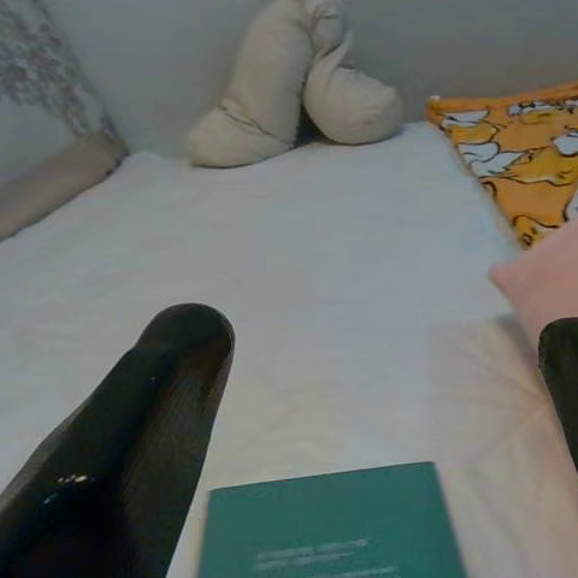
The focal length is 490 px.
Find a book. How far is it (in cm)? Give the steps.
Location: (331, 525)
Edge pixels: (206, 520), (449, 520)
Span in pixels = 449 - 206 = 243 px
Real span ≈ 15.1 cm
Depth = focal length · real span / span in pixels = 490 · 15.1 / 243 = 30.4 cm
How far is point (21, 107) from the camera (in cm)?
96.5
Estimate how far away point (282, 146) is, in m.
1.054
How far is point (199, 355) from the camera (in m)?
0.084
